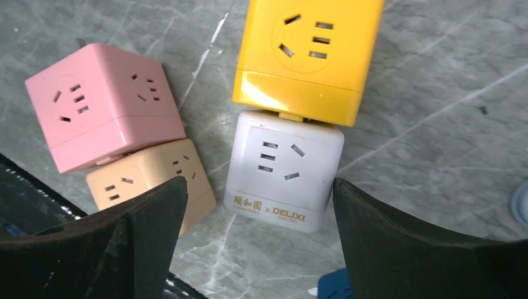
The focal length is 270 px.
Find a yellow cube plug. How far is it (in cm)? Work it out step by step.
Location: (309, 40)
Edge pixels: (242, 41), (368, 66)
Apparent size = √((368 - 242)² + (66 - 41)²) = 128 px
Physical size ≈ 5.8 cm
Distance = focal length · physical size / apparent size = 270 · 5.8 / 128 = 12.2 cm
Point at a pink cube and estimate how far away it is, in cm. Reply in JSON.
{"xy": [101, 96], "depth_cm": 14.5}
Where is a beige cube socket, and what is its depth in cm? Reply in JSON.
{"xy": [129, 177], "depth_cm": 16.1}
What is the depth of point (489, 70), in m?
0.161
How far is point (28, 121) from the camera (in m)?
0.238
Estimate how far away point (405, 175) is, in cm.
18.6
